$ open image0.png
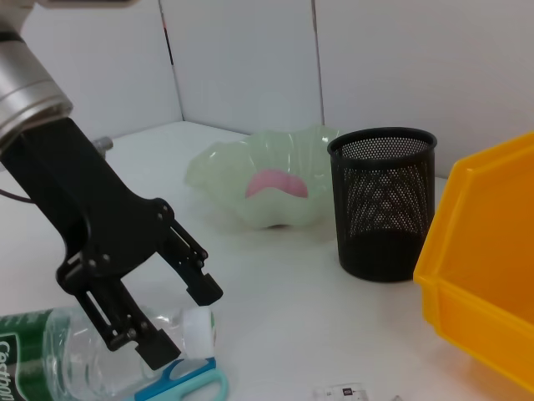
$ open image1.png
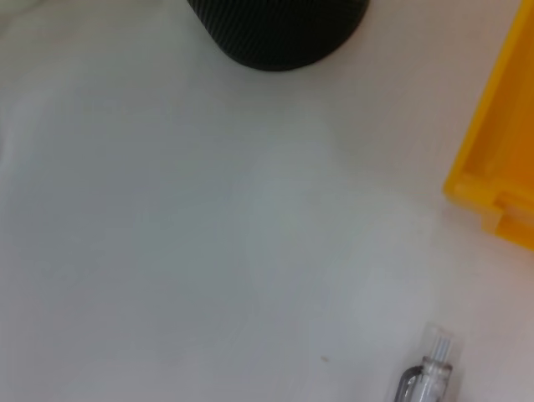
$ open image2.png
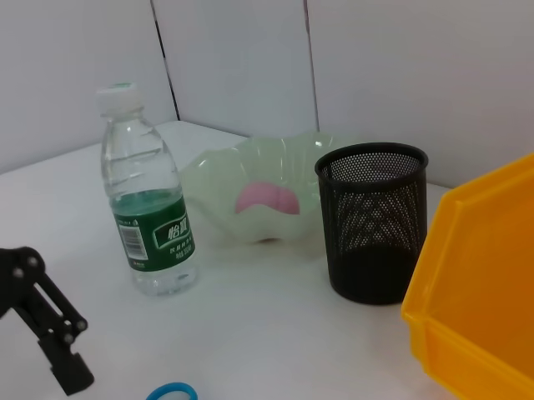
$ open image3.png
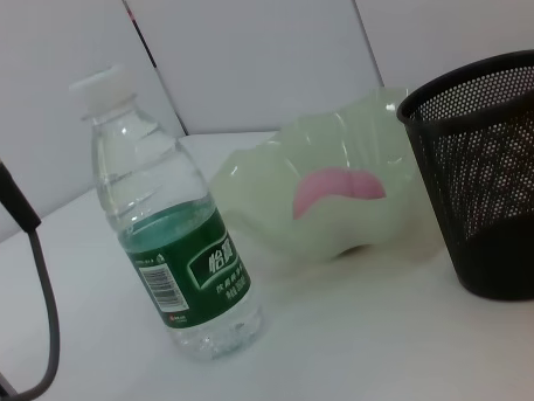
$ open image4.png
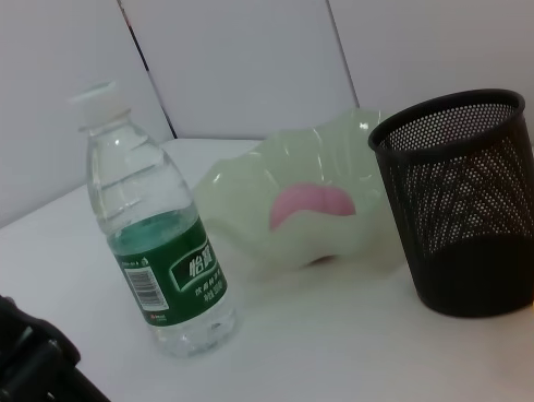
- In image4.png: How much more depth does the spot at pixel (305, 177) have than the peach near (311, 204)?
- about 0.130 metres
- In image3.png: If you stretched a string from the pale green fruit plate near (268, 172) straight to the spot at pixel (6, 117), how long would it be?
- about 0.432 metres
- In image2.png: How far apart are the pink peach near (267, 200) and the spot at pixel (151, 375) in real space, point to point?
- about 0.194 metres
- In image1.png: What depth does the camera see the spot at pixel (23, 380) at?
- about 0.230 metres
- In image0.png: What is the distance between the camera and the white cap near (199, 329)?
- about 0.314 metres
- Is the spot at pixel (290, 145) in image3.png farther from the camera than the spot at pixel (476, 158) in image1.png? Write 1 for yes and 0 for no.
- 1
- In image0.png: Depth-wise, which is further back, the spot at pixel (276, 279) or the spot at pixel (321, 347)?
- the spot at pixel (276, 279)
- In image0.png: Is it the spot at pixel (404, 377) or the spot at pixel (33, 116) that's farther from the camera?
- the spot at pixel (404, 377)
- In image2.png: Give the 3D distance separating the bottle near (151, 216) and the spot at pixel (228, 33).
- about 0.449 metres
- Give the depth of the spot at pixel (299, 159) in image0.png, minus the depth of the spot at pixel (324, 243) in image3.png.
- 0.169 metres
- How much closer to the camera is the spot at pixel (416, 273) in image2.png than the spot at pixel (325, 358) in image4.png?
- 0.100 metres
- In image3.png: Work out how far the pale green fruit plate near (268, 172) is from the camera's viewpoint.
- about 0.579 metres
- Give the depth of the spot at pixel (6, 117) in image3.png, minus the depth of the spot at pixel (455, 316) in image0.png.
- 0.581 metres
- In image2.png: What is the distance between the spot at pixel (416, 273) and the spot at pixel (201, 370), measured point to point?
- about 0.166 metres
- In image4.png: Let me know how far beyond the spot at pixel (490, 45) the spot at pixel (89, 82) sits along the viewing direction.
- about 0.387 metres
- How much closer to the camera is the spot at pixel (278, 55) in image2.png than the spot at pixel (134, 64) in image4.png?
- 0.256 metres
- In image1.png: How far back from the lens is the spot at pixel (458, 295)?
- about 0.194 metres
